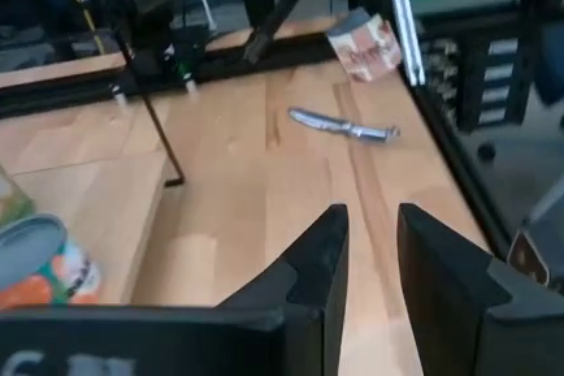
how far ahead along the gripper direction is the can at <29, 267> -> 13.0 centimetres
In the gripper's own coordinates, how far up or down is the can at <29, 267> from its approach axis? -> 11.1 centimetres down
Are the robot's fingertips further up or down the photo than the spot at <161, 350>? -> up
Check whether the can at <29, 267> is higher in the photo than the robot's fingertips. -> no
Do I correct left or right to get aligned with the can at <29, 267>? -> left
